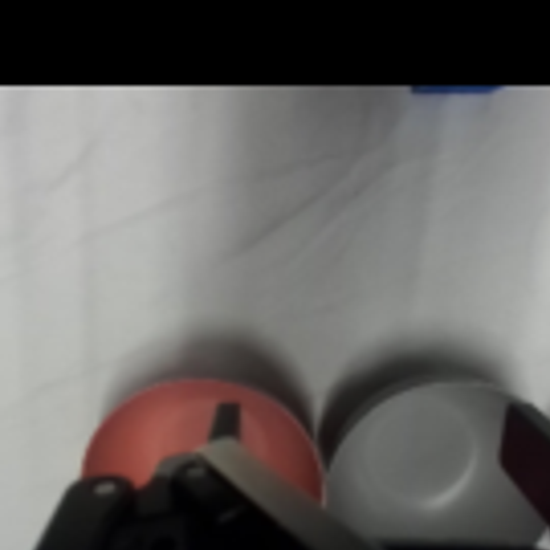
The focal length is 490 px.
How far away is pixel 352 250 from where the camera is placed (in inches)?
14.74

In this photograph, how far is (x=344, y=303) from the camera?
1.244ft

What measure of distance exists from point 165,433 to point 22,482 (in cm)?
13.0

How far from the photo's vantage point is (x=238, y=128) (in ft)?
1.187

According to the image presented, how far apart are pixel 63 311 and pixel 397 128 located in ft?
0.913

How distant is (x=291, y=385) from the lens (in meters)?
0.386

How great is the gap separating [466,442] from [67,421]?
32.6cm

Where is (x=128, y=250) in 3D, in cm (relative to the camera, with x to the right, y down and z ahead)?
(-10.8, -1.7, 37.0)

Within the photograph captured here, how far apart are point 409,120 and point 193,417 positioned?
0.272 metres

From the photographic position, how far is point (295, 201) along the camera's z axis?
36.9 cm

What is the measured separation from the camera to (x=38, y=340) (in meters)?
0.375

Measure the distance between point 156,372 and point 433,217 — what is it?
0.791ft

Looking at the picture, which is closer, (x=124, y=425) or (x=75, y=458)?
(x=124, y=425)

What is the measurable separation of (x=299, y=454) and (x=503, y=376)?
177mm

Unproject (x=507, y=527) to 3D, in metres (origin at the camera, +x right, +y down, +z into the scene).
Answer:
(0.187, 0.202, 0.370)

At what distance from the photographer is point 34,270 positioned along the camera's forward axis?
36.9cm

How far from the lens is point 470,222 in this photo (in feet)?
1.230

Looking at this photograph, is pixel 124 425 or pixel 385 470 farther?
pixel 385 470

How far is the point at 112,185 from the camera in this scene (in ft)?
1.194

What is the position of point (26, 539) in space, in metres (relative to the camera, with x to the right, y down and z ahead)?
(-0.214, 0.227, 0.395)
